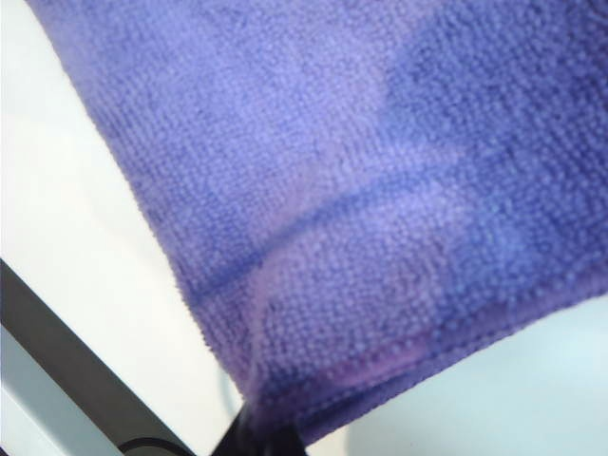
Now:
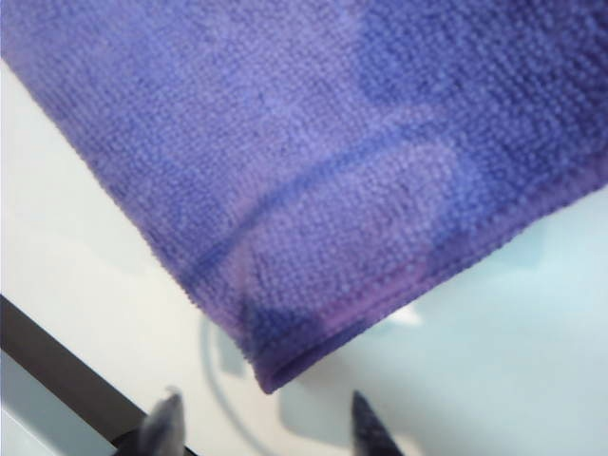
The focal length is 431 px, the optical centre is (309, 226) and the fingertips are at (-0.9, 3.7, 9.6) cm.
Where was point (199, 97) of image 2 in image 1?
[255, 136]
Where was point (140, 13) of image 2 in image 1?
[210, 51]
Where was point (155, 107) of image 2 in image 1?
[209, 139]
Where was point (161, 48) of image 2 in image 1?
[225, 86]
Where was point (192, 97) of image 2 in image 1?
[248, 135]
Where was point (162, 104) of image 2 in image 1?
[217, 137]
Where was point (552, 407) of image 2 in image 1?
out of view
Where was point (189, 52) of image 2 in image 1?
[253, 94]
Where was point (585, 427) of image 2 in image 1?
out of view
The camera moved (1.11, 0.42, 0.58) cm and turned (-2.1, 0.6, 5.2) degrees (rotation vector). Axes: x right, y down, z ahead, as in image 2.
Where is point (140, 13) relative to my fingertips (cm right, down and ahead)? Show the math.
Match in image 1: (210, 51)
Lens distortion: small
With the camera's turn undone = (210, 51) rotated by (2.1, -0.6, -5.2) degrees = (187, 42)
Shift in x = 187 - 140 = 47 px
Pixels from centre = 187 - 309 = -122 px
Depth = (focal length × move right - pixels from centre × move ahead) / shift = (431 × 1.11 - (-122) × 0.58) / 47 = (478.41 - (-70.76)) / 47 = 549.17 / 47 = 11.7 cm
Right of the camera = (x - centre x) × depth / focal length = (140 - 309) × 11.7 / 431 = -4.6 cm
Down from the camera = (y - centre y) × depth / focal length = (13 - 226) × 11.7 / 431 = -5.8 cm
Offset = (right, down, depth) - fingertips = (-4.6, -5.8, 11.7) - (-0.9, 3.7, 9.6) = (-3.7, -9.5, 2.1) cm
Between the fingers? no
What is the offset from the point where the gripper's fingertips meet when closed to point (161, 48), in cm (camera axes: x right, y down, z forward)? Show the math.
Match in image 1: (225, 86)
Lens distortion: small
With the camera's turn undone = (225, 86) rotated by (2.1, -0.6, -5.2) degrees = (206, 77)
Shift in x = 206 - 161 = 45 px
Pixels from centre = 206 - 309 = -103 px
Depth = (focal length × move right - pixels from centre × move ahead) / shift = (431 × 1.11 - (-103) × 0.58) / 45 = (478.41 - (-59.74)) / 45 = 538.15 / 45 = 12.0 cm
Right of the camera = (x - centre x) × depth / focal length = (161 - 309) × 12.0 / 431 = -4.1 cm
Down from the camera = (y - centre y) × depth / focal length = (48 - 226) × 12.0 / 431 = -5.0 cm
Offset = (right, down, depth) - fingertips = (-4.1, -5.0, 12.0) - (-0.9, 3.7, 9.6) = (-3.2, -8.7, 2.4) cm
Between the fingers? no
